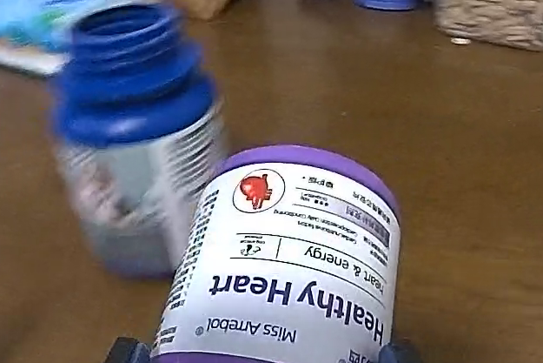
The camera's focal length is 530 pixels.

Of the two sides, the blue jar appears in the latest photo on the left.
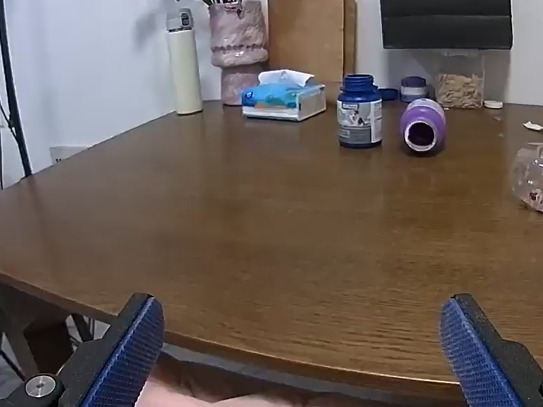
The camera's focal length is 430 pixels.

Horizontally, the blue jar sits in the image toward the right.
